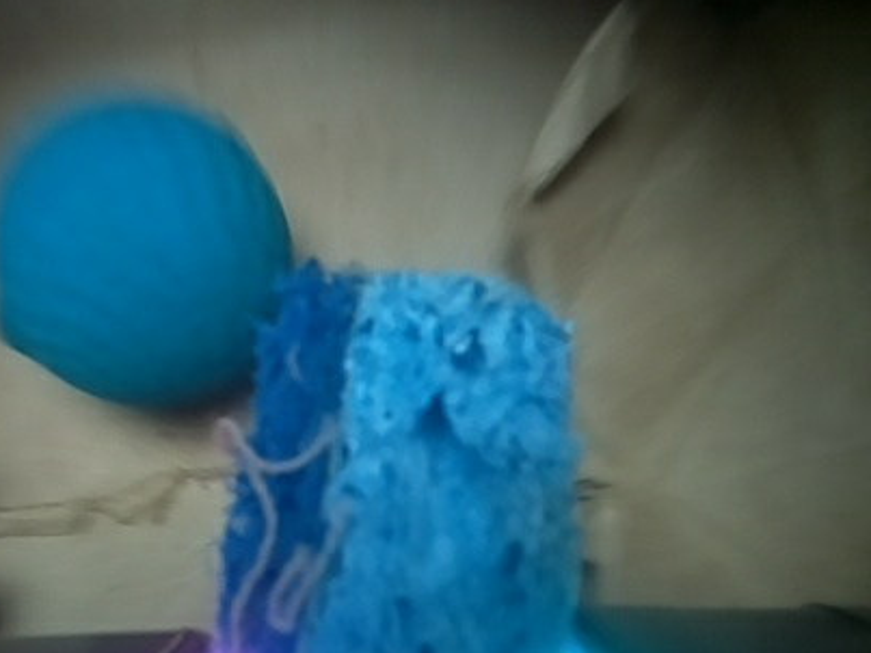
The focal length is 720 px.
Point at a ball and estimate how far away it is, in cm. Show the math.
Pixel: (139, 254)
Edge pixels: (82, 391), (187, 106)
Apparent size = √((187 − 82)² + (391 − 106)²) = 304 px
Real size ≈ 4.1 cm
Depth = focal length × real size ÷ apparent size = 720 × 4.1 ÷ 304 = 9.7 cm
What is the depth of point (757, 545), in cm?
11.4
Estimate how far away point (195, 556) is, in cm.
11.4
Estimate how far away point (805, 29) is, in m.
0.114
